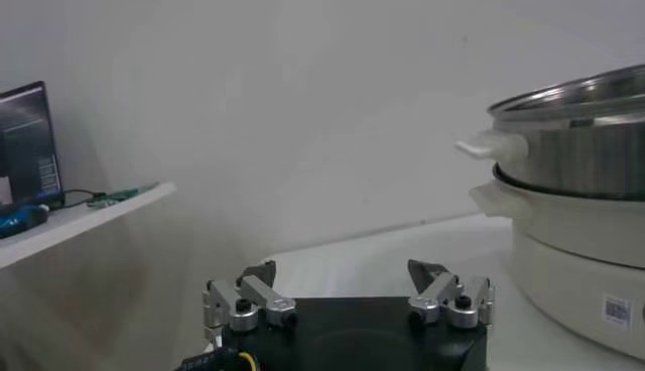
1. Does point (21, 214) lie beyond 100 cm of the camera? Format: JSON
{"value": false}
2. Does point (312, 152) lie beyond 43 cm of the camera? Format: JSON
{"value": true}
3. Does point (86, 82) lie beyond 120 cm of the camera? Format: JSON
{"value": false}
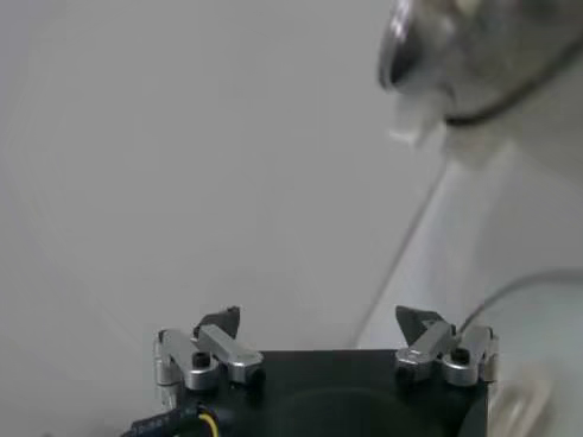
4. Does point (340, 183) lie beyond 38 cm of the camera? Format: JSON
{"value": true}
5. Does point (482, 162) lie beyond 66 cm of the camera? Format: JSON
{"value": false}
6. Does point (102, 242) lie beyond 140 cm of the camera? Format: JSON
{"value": false}
